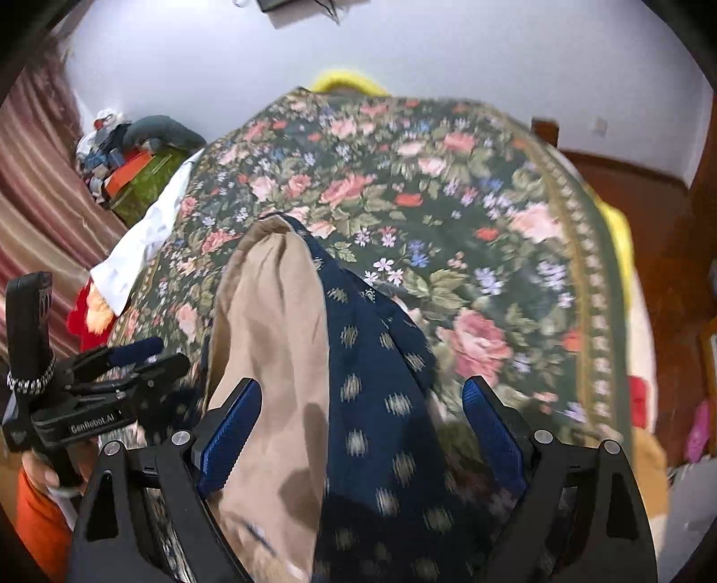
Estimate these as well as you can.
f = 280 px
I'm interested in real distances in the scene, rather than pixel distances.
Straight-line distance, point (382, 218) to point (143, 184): 59.3 in.
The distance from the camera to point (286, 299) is 7.7 in.
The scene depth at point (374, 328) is 6.5 in.
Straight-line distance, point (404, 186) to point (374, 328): 7.6 in.
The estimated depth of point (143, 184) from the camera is 40.1 in.
